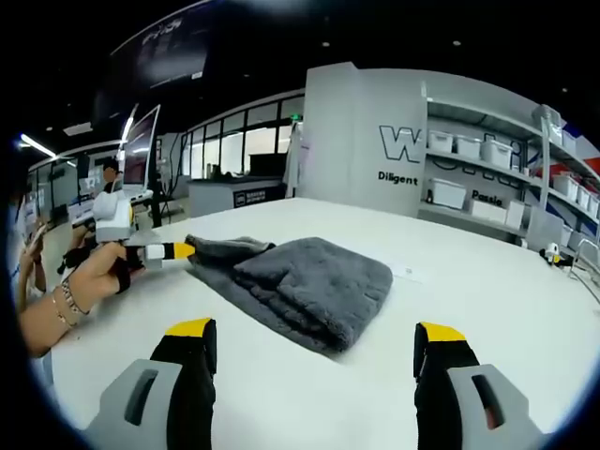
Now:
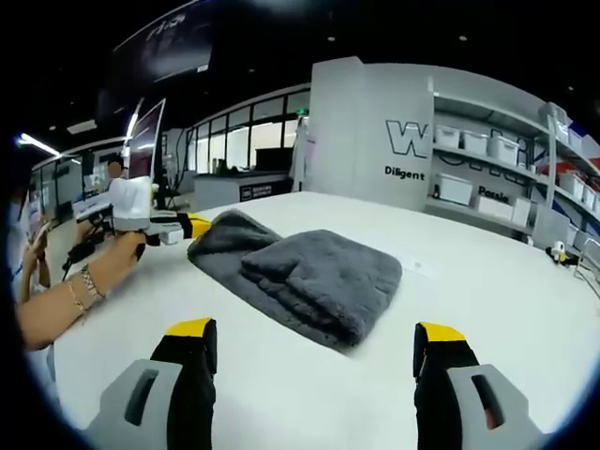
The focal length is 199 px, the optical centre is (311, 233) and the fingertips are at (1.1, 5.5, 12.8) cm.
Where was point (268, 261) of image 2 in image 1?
[260, 269]
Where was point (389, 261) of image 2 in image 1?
[379, 268]
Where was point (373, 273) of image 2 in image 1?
[363, 280]
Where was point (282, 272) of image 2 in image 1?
[273, 280]
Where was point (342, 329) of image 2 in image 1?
[330, 336]
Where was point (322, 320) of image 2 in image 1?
[312, 326]
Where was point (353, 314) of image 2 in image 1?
[341, 321]
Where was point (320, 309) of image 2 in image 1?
[309, 316]
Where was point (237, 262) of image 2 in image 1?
[231, 269]
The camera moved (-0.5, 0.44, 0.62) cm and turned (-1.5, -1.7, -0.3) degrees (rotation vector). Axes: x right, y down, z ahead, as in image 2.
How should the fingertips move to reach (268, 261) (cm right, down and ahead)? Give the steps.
In image 1: (260, 269)
Lens distortion: small
Without the rotation = (260, 269) rotated by (1.5, 1.7, 0.3) degrees = (266, 263)
Shift in x = 266 - 268 = -2 px, too small to triangulate
Estimated depth: about 25.7 cm
Right of the camera: about -5.7 cm
Down from the camera: about 3.7 cm
Offset = (right, down, depth) - fingertips = (-5.7, 3.7, 25.7) - (1.1, 5.5, 12.8) = (-6.8, -1.8, 12.9) cm
Would the fingertips close on that exact spot? no
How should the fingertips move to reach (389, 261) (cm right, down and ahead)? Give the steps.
In image 1: (379, 268)
Lens distortion: small
Without the rotation = (379, 268) rotated by (1.5, 1.7, 0.3) degrees = (385, 263)
Shift in x = 385 - 389 = -4 px, too small to triangulate
Estimated depth: about 30.0 cm
Right of the camera: about 12.5 cm
Down from the camera: about 4.4 cm
Offset = (right, down, depth) - fingertips = (12.5, 4.4, 30.0) - (1.1, 5.5, 12.8) = (11.4, -1.1, 17.2) cm
Would the fingertips close on that exact spot? no
